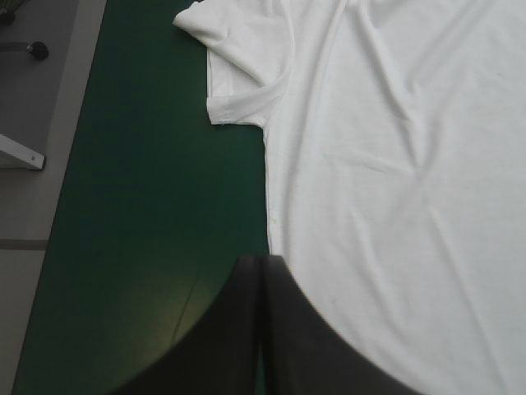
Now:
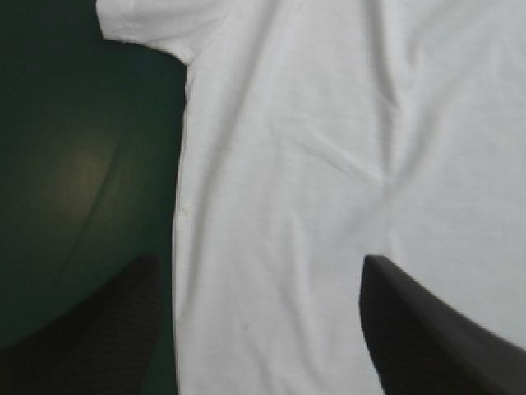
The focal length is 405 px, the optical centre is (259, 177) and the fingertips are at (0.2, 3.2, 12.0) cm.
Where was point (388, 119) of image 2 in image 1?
[405, 130]
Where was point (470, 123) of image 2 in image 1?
[467, 121]
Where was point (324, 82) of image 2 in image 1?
[354, 118]
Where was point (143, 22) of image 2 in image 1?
[234, 108]
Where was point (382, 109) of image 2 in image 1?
[399, 125]
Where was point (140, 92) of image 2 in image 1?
[235, 151]
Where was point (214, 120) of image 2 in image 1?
[285, 156]
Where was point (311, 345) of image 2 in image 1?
[390, 307]
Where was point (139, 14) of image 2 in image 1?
[231, 103]
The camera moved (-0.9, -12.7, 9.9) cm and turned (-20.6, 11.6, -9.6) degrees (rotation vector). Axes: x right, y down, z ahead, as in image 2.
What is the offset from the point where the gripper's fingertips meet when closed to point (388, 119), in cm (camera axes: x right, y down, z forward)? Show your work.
Same point in image 1: (405, 130)
Lens distortion: small
Corrected for the turn = (405, 130) rotated by (20.6, -11.6, 9.6) degrees = (346, -3)
Parallax in y = -3 - 119 = -122 px
Pixels from centre = -3 - 177 = -180 px
Depth = (focal length * move down - pixels from centre * move ahead) / parallax = (405 * (-12.7) - (-180) * 9.9) / (-122) = (-5143.5 - (-1782)) / (-122) = -3361.5 / (-122) = 27.6 cm
Right of the camera = (x - centre x) * depth / focal length = (388 - 259) * 27.6 / 405 = 8.8 cm
Down from the camera = (y - centre y) * depth / focal length = (119 - 177) * 27.6 / 405 = -4.0 cm
Offset = (right, down, depth) - fingertips = (8.8, -4.0, 27.6) - (0.2, 3.2, 12.0) = (8.6, -7.2, 15.6) cm
Between the fingers? no
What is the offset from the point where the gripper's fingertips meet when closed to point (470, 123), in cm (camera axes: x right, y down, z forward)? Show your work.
Same point in image 1: (467, 121)
Lens distortion: small
Corrected for the turn = (467, 121) rotated by (20.6, -11.6, 9.6) degrees = (406, 2)
Parallax in y = 2 - 123 = -121 px
Pixels from centre = 2 - 177 = -175 px
Depth = (focal length * move down - pixels from centre * move ahead) / parallax = (405 * (-12.7) - (-175) * 9.9) / (-121) = (-5143.5 - (-1732.5)) / (-121) = -3411 / (-121) = 28.2 cm
Right of the camera: about 14.5 cm
Down from the camera: about -3.7 cm
Offset = (right, down, depth) - fingertips = (14.5, -3.7, 28.2) - (0.2, 3.2, 12.0) = (14.3, -6.9, 16.2) cm
Between the fingers? no
